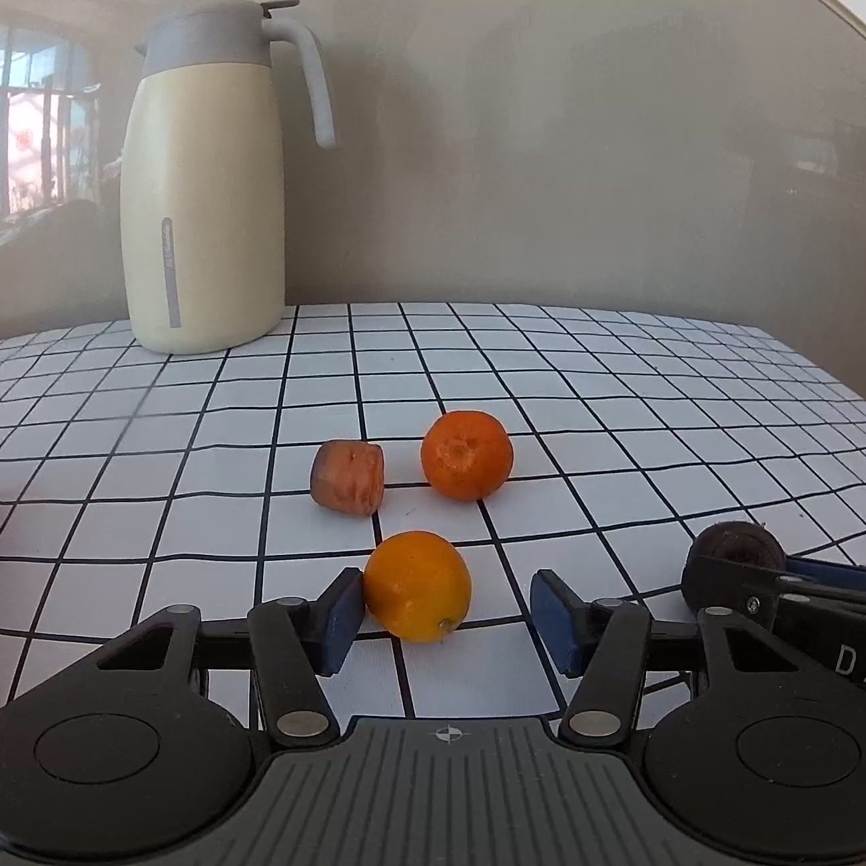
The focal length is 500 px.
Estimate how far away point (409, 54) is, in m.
0.344
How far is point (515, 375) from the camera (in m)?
0.337
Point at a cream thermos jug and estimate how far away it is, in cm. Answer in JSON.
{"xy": [203, 142], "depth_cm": 25.2}
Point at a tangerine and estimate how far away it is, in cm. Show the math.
Pixel: (466, 452)
Endpoints: (420, 455), (513, 455)
Span in pixels = 513 - 420 = 93 px
Actual span ~ 3.9 cm
Depth = focal length * actual span / span in pixels = 500 * 3.9 / 93 = 21.0 cm
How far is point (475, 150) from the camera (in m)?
0.409
